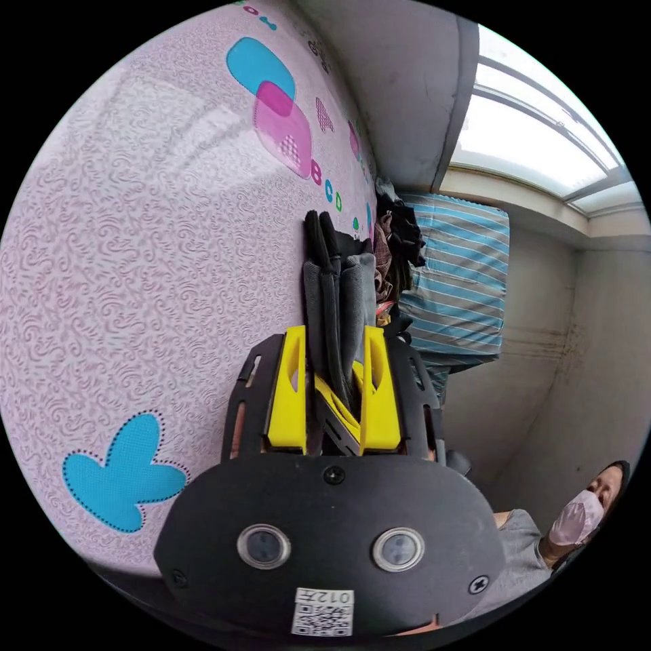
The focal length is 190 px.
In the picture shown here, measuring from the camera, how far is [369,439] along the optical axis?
62 millimetres

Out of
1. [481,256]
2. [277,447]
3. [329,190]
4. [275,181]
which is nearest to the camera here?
[277,447]

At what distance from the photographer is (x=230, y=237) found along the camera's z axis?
12.3cm

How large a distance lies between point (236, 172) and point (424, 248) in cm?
130.5

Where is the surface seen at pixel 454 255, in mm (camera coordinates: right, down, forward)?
(847, -503, 1051)

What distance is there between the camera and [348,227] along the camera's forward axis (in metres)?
0.412

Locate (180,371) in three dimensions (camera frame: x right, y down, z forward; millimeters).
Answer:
(-92, 25, 97)

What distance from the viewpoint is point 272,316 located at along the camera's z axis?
0.187 m

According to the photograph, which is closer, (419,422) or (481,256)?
(419,422)

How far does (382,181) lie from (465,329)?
1091 millimetres

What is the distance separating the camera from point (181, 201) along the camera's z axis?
3.08 inches

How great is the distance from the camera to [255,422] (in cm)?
6.6

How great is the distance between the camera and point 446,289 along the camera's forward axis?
1.106 meters

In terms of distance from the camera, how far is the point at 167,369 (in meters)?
0.088

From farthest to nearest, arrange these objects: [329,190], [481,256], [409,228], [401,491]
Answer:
[481,256] > [409,228] > [329,190] > [401,491]

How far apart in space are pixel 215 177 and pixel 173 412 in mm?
161

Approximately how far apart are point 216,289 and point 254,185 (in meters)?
0.100

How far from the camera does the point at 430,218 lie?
1.058 meters

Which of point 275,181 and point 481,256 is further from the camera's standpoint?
point 481,256

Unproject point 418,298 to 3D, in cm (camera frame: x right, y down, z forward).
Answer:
(60.6, -21.3, 118.1)

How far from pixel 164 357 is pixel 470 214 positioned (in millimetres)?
1617

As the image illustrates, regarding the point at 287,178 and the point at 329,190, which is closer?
the point at 287,178

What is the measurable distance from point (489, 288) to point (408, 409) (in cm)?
147.0
